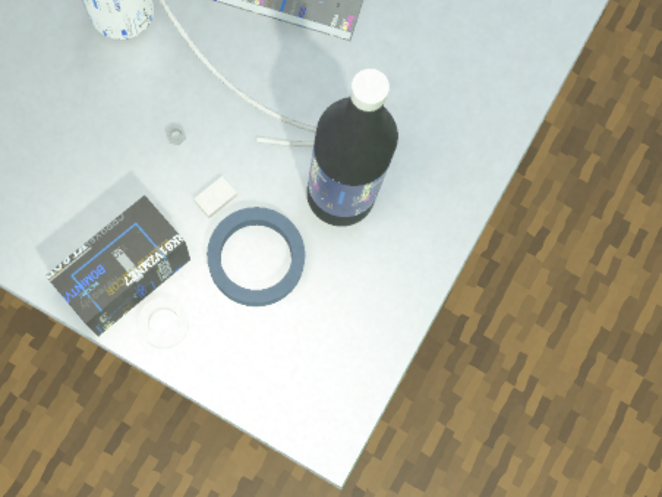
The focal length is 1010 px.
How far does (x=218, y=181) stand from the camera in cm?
109.0

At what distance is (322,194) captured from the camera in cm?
101.5

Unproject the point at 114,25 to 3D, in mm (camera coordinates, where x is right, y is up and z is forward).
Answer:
(-238, 245, 1096)

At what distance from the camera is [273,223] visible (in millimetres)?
1072

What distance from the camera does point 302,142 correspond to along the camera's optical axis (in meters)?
1.114

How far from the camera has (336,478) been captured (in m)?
1.038

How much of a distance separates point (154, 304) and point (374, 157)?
0.978 feet

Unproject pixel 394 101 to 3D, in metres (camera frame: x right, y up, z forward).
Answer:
(0.072, 0.165, 1.140)

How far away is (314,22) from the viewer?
3.733 ft

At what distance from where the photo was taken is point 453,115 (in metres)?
1.141

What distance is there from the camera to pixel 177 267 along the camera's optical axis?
1064 mm

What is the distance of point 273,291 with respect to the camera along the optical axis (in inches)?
41.52

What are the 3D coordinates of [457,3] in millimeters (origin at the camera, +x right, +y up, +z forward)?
(147, 284, 1174)
